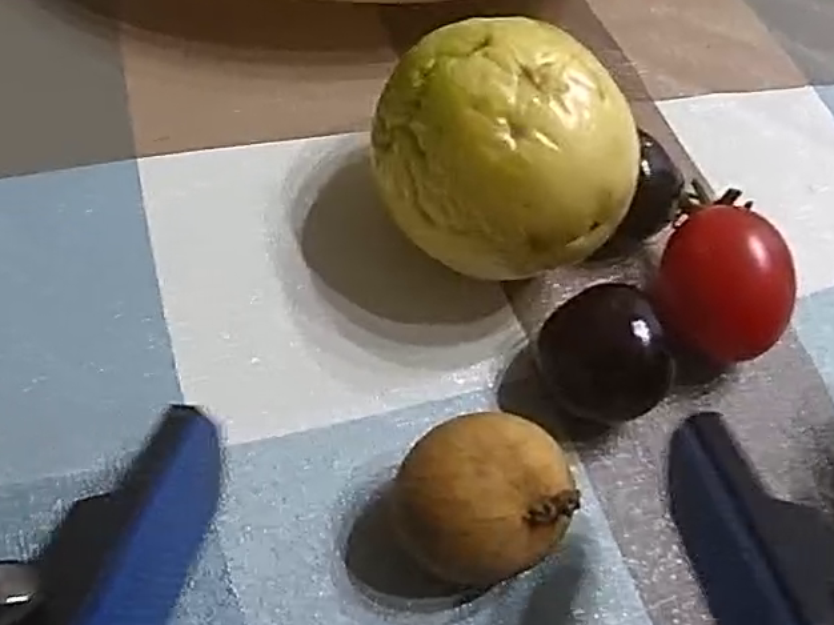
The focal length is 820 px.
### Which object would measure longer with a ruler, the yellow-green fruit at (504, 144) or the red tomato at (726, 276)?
the yellow-green fruit

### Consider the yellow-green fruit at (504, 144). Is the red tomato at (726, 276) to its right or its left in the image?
right

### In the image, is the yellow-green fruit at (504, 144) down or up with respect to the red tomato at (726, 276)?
up

